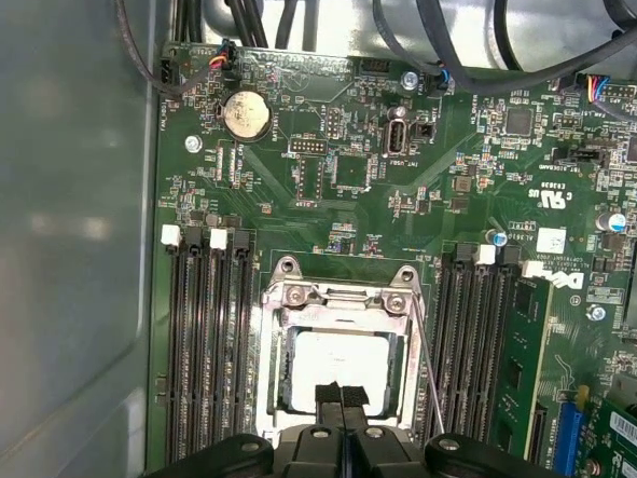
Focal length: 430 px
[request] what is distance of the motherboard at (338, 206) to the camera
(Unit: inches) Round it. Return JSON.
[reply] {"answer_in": 8}
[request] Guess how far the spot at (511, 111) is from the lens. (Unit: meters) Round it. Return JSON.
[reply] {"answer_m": 0.19}
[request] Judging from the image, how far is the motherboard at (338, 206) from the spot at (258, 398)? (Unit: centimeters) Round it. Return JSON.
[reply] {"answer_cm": 10}
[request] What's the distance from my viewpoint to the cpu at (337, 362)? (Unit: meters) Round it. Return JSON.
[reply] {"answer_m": 0.20}
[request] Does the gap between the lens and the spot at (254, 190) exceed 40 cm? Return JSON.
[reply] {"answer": false}
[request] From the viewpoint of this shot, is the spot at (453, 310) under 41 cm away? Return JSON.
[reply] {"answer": true}
